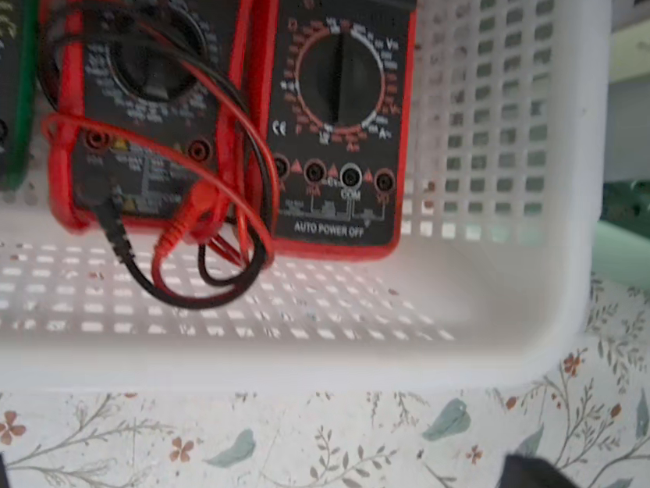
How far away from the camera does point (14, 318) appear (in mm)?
155

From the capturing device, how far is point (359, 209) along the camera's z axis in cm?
26.0

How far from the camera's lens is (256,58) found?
0.238 metres

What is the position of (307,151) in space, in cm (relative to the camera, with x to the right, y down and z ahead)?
(-1.0, -4.2, 24.6)

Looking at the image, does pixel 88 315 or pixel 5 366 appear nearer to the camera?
pixel 5 366

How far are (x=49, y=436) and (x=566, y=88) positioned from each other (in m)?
0.271

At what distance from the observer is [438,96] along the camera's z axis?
277 mm

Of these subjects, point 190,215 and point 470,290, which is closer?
point 190,215

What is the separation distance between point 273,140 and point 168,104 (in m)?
0.056

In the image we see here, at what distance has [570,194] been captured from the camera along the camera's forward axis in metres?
0.227

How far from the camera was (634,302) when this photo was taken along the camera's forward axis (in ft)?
1.275

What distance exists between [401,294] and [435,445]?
120 millimetres

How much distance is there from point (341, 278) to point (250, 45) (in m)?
0.114

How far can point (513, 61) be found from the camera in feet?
0.814

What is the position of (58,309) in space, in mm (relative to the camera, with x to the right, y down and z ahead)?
(-91, 21, 169)

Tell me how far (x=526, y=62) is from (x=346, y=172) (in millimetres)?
90

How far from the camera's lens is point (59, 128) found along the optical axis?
0.605 ft

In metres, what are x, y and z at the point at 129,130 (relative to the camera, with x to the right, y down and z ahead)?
(-0.077, -0.041, 0.193)

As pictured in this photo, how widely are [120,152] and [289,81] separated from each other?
0.088 metres

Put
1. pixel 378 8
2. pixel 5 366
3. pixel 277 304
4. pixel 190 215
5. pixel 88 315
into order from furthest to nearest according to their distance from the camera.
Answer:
pixel 378 8 → pixel 277 304 → pixel 190 215 → pixel 88 315 → pixel 5 366

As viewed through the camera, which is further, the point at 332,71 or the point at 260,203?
the point at 332,71

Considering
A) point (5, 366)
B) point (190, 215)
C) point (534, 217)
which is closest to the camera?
point (5, 366)

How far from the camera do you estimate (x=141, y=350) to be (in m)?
0.157
